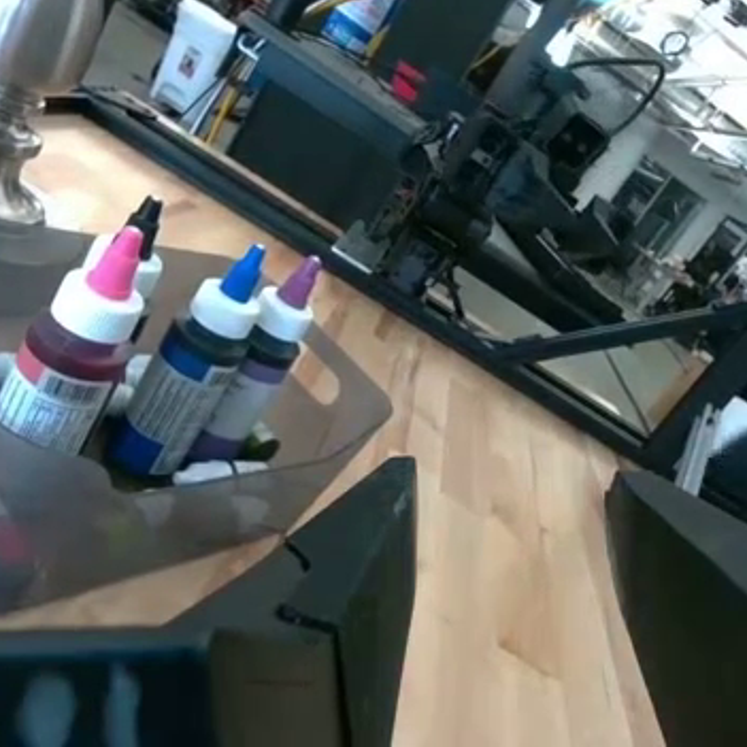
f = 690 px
The left-right offset of the food coloring bottles at x=184, y=364 with respect to the end effector is 112 mm left.
